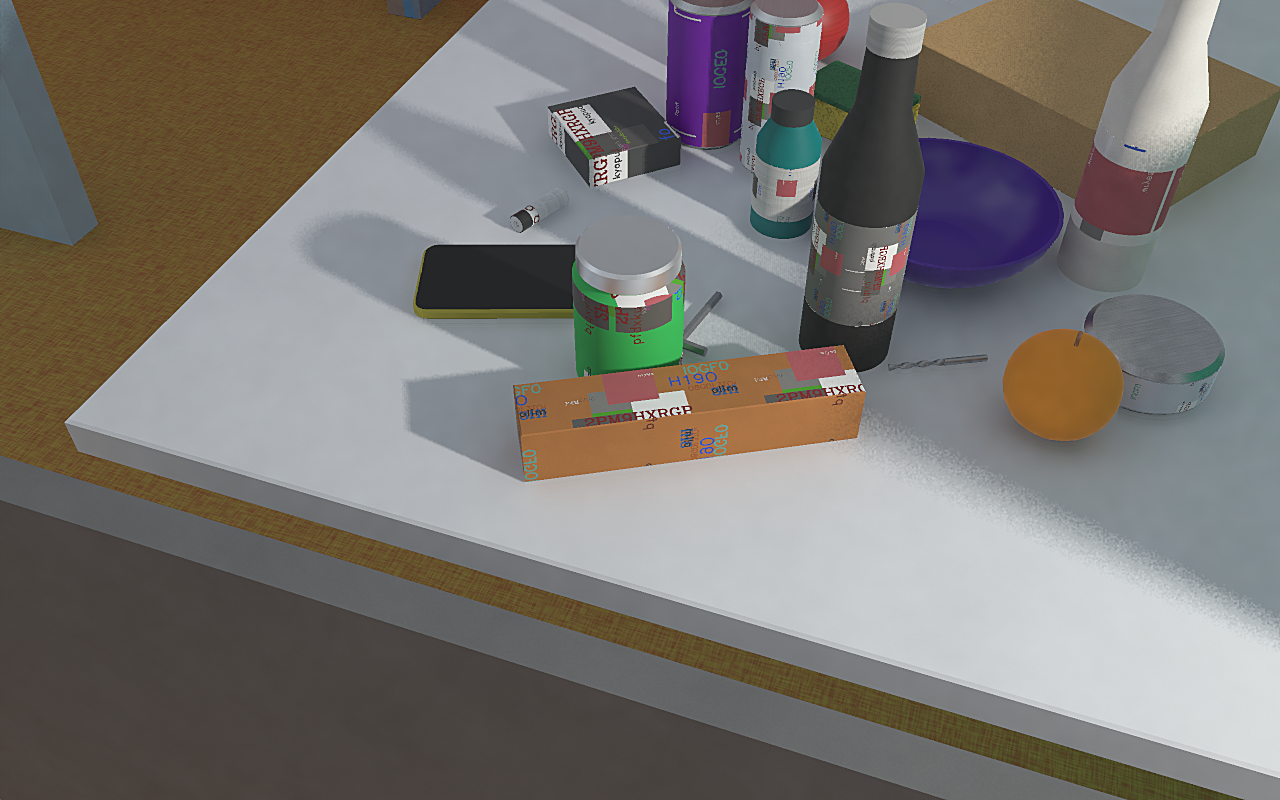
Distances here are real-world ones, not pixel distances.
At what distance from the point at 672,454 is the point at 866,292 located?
155 mm

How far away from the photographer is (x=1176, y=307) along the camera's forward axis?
2.468 ft

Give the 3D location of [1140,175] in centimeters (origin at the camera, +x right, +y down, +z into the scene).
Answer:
(32.4, -14.5, 75.3)

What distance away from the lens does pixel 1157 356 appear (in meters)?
0.718

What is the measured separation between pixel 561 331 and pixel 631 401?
0.126 m

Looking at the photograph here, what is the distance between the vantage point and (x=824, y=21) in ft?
3.299

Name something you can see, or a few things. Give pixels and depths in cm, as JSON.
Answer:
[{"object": "bottle", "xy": [868, 199], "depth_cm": 66.5}, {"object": "box", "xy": [1060, 86], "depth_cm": 90.5}]

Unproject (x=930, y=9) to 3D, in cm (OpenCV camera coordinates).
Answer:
(28.3, -38.0, 113.3)

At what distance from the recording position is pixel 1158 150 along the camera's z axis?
73.9cm

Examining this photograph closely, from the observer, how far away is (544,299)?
0.797 metres

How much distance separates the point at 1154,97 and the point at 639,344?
1.167 feet

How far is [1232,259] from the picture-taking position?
2.779 ft

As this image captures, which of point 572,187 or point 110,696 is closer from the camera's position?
point 110,696

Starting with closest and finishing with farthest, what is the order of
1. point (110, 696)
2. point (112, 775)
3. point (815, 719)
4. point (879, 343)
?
point (815, 719) → point (110, 696) → point (112, 775) → point (879, 343)

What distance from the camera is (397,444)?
71.0 cm

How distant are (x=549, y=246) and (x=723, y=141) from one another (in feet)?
0.638

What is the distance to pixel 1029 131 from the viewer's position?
2.974 feet

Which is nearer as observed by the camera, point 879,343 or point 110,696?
point 110,696
